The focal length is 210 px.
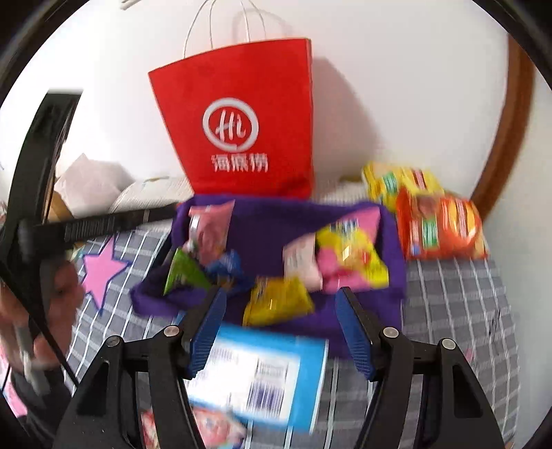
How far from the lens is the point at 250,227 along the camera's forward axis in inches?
13.30

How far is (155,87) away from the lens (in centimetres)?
21.3

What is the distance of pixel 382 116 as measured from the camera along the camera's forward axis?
0.326 meters

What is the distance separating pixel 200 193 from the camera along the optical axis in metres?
0.381

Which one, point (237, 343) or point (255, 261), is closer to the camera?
point (237, 343)

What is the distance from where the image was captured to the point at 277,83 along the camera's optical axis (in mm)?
210

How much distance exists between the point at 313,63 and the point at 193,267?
0.374 metres

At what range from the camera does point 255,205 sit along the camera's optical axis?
338mm

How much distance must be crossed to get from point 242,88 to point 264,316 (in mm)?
275

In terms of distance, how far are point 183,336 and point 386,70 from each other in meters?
0.437

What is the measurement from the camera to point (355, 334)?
83 mm

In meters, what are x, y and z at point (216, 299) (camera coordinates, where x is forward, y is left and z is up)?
(0.099, 0.032, -0.032)

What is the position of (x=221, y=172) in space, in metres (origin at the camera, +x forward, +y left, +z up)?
(0.338, 0.098, 0.105)

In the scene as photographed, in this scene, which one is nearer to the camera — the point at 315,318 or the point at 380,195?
the point at 315,318

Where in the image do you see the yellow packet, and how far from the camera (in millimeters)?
(276, 301), 218 millimeters

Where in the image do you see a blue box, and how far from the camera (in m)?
(262,373), 0.157 m

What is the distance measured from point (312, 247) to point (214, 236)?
0.446ft

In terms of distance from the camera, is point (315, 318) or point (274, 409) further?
point (315, 318)

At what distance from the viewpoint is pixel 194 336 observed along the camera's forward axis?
0.071 m
